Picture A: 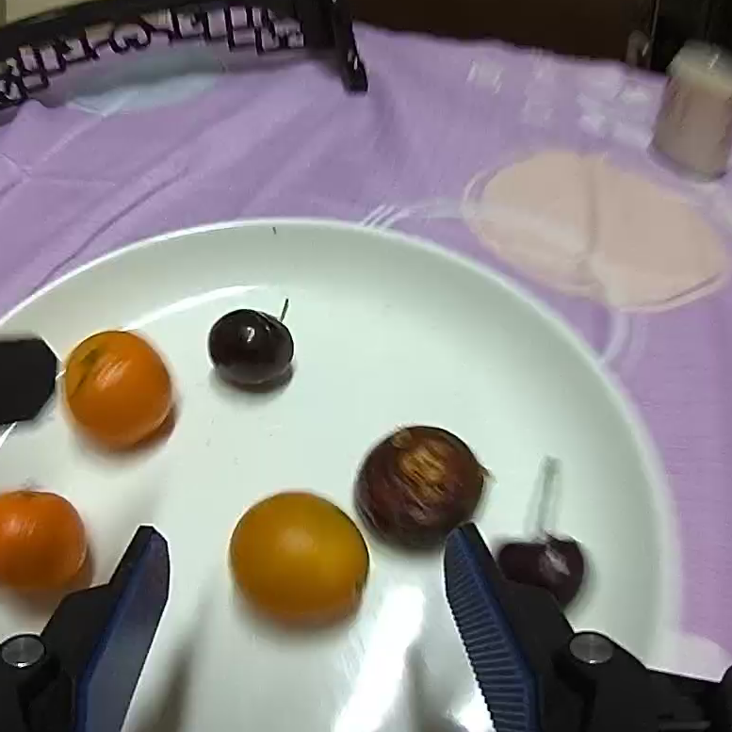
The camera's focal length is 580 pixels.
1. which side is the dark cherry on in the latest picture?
Left.
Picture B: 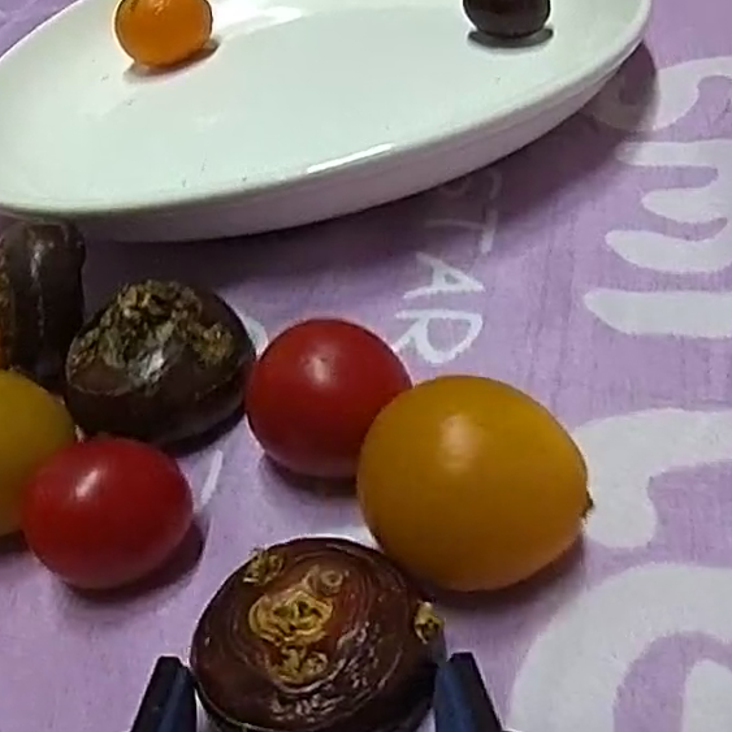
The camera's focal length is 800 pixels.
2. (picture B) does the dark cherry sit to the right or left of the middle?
Right.
